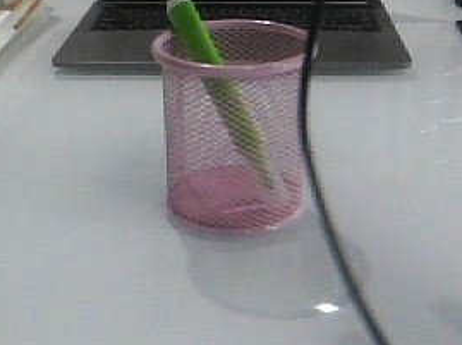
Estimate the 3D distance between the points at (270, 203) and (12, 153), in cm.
20.5
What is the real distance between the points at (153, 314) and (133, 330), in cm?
1.5
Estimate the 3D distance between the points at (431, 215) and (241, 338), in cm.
15.7
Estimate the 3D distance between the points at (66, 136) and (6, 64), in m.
0.181
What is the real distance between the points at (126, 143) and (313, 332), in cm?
24.8
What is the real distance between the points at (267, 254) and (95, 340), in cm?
11.0
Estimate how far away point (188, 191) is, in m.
0.462
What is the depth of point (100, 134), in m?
0.605
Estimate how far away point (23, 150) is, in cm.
57.6
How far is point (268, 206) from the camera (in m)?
0.459
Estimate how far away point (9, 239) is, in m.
0.468
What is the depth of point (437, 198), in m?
0.508
